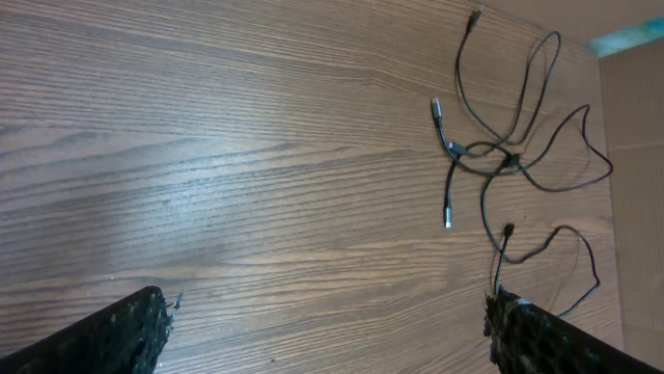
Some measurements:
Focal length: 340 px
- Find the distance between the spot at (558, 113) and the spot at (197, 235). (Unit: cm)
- approx. 70.0 centimeters
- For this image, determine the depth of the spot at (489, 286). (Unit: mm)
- approx. 523 millimeters
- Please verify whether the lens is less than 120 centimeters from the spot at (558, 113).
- yes
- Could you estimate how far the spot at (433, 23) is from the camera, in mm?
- approx. 500 millimeters
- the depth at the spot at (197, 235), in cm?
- approx. 31.9 centimeters
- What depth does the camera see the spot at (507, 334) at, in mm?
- approx. 87 millimeters
